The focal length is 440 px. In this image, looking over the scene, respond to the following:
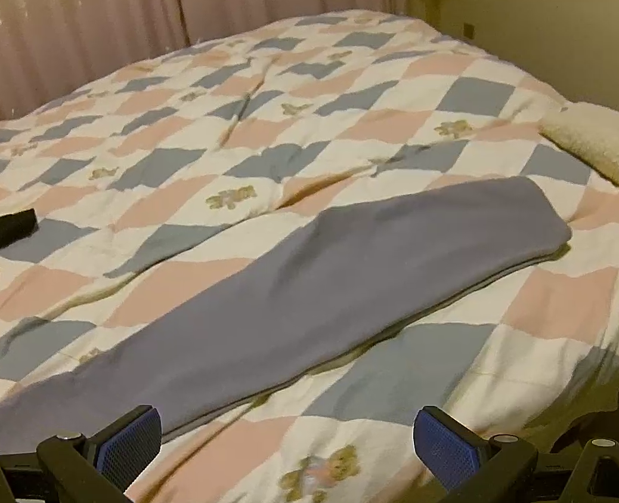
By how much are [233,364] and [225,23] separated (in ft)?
6.20

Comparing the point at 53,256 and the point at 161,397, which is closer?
the point at 161,397

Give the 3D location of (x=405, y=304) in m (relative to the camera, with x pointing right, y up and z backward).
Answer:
(0.113, -0.060, -0.513)

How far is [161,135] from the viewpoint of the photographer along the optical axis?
36.56 inches

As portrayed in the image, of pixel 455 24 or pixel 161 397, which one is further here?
pixel 455 24

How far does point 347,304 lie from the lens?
0.52 metres

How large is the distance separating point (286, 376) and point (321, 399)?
0.164 feet

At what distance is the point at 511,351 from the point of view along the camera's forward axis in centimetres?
44.8

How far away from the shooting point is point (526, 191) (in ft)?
2.09

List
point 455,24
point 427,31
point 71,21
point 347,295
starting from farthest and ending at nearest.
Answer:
point 455,24 > point 71,21 > point 427,31 > point 347,295

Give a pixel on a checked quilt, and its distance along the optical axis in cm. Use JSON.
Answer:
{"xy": [180, 193], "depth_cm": 75.8}

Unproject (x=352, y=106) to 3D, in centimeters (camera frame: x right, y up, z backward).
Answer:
(9.4, 31.9, -94.4)

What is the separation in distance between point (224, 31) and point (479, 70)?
4.525ft

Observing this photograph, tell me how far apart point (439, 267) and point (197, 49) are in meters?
1.18

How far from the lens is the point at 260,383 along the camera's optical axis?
0.46 metres

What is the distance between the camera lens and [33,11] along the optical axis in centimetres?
146.5

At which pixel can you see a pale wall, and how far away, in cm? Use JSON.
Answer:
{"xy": [587, 14], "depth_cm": 145.8}

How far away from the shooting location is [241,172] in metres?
0.78

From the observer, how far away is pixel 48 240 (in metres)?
0.71
